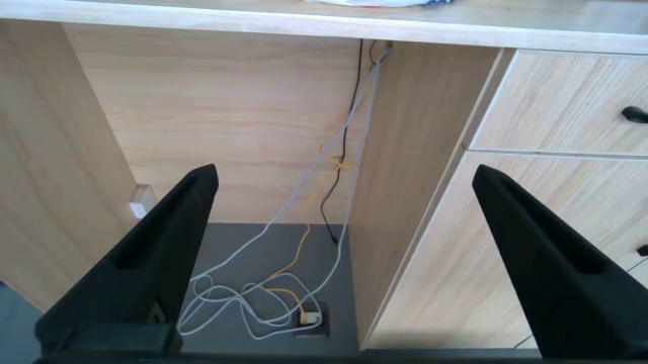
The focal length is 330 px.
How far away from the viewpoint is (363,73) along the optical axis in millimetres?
848

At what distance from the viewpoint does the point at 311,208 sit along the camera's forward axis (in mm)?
1243

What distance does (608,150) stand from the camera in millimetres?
413

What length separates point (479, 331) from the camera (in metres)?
0.861

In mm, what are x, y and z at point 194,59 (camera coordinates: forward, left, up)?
(828, 321, 313)

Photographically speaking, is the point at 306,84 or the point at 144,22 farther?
the point at 306,84

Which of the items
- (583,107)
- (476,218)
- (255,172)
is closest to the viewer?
(583,107)

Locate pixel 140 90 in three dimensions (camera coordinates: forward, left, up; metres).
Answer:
(0.886, 0.486, 0.254)

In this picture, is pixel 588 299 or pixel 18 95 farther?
pixel 18 95

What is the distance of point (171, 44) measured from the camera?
80.2 cm

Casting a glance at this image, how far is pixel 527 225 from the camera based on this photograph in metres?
0.101

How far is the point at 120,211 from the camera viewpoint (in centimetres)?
102.7

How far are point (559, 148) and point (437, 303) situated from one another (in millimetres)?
444

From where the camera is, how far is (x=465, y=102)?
40.1 cm

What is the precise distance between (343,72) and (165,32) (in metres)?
0.428

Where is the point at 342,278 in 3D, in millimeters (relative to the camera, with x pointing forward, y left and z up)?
(1174, -57, -314)

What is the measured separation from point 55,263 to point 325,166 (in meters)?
0.737

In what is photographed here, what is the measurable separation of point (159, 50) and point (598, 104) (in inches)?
33.72

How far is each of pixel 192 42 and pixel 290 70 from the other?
235 millimetres

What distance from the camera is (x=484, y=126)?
380 millimetres

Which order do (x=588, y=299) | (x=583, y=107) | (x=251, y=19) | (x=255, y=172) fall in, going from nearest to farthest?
1. (x=588, y=299)
2. (x=251, y=19)
3. (x=583, y=107)
4. (x=255, y=172)

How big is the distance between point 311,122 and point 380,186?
0.974ft
